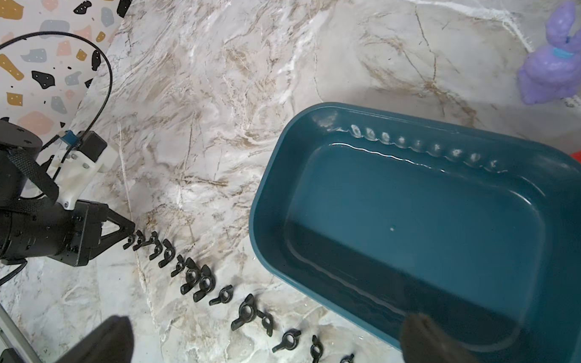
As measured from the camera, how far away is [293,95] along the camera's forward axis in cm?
38.3

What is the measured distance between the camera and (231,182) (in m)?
0.381

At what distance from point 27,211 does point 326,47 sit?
1.263ft

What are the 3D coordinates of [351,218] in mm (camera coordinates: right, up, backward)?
(63, -36, -310)

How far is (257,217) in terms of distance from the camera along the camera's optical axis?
0.284 metres

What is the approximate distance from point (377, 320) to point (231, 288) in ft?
0.543

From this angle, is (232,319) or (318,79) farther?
(318,79)

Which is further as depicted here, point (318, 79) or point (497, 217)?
point (318, 79)

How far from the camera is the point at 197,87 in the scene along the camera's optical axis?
45.3cm

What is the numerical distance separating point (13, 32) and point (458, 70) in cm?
75.0

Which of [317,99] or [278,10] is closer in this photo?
[317,99]

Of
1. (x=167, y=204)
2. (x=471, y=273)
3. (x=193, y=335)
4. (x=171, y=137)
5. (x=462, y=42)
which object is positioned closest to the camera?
(x=471, y=273)

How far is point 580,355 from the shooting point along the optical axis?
184 millimetres

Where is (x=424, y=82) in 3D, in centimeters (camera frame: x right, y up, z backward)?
(14.7, 10.3, -32.5)

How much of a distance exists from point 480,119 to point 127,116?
532 mm

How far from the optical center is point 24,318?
0.457m

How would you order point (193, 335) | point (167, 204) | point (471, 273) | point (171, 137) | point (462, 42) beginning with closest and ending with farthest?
1. point (471, 273)
2. point (462, 42)
3. point (193, 335)
4. point (167, 204)
5. point (171, 137)

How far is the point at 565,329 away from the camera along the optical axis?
0.201 metres

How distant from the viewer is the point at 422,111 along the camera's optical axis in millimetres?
318

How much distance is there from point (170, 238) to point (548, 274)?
1.306 feet

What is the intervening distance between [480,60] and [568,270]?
0.198 metres

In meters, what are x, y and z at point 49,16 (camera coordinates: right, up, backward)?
(-0.498, 0.316, -0.533)

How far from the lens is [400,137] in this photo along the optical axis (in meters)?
0.284
